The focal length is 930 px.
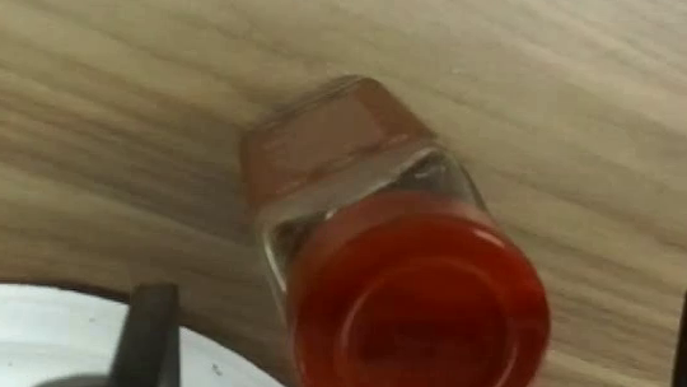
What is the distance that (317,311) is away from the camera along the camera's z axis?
154 millimetres

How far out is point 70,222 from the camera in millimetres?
252

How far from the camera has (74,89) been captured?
0.241 meters

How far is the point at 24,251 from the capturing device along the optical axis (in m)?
0.252

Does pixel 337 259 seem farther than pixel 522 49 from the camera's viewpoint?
No

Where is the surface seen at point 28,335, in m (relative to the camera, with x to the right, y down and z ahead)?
(-0.082, 0.037, 0.236)

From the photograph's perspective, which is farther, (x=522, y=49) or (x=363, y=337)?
(x=522, y=49)

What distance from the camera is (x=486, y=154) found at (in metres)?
0.264

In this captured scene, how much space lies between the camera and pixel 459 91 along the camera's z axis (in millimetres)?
257

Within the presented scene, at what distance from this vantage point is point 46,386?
240 mm

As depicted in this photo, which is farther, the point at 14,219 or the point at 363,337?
the point at 14,219

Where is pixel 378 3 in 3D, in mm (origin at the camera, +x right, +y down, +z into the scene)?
(9, -50, 246)

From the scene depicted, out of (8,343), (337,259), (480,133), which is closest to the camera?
(337,259)

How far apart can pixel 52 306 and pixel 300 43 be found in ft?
0.308

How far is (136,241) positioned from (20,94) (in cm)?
5.1

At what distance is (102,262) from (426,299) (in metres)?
0.130

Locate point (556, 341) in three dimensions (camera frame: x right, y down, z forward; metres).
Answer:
(0.063, 0.044, 0.285)

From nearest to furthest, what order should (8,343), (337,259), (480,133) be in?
(337,259)
(8,343)
(480,133)

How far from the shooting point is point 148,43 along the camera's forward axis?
24.0 cm

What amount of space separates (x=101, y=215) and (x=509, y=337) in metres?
0.135

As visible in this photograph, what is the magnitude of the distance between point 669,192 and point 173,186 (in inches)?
5.53

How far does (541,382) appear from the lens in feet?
0.947

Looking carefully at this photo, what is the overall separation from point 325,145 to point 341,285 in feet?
0.177
